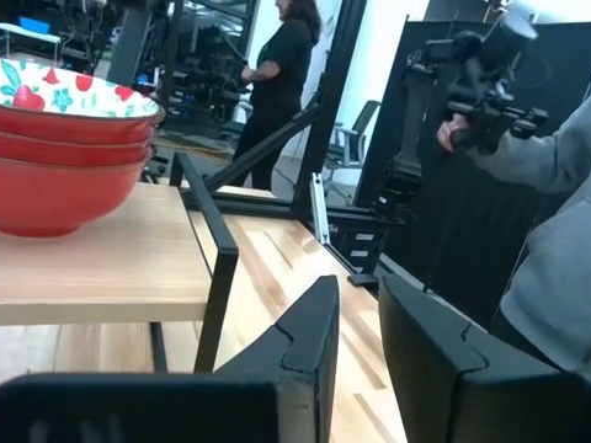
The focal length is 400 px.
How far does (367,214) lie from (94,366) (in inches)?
27.36

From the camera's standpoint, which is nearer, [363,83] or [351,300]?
[351,300]

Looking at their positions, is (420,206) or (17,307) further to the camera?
(420,206)

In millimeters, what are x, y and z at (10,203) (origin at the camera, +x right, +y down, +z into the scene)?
(-141, -9, 208)

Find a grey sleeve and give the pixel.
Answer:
(536,160)

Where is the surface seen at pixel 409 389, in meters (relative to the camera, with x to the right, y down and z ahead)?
(0.023, 0.034, 0.079)

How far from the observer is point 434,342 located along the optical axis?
6.6 cm

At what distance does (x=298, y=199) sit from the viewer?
0.83 meters

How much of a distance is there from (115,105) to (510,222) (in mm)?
2304

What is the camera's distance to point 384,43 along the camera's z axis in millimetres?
3485

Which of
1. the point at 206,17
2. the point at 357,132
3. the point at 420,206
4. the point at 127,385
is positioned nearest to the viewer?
the point at 127,385

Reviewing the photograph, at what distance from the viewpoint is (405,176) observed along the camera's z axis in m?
0.91

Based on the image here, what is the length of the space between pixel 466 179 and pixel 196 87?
182.9cm

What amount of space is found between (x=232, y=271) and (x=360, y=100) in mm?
3689

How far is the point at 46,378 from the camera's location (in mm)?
36

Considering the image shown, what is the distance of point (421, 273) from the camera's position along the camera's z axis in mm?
2724

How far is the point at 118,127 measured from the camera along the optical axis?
20.8 centimetres

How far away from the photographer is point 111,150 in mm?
211
